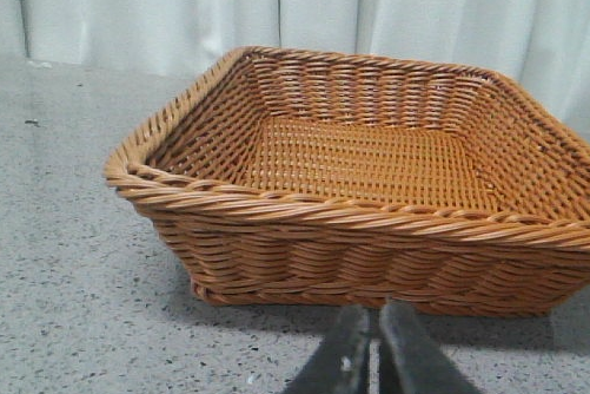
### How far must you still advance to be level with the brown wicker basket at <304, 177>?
10.7 in ahead.

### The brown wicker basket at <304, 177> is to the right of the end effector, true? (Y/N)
N

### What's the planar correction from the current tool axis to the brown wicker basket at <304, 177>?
Move the gripper 1.7 in to the left and 1.8 in down.

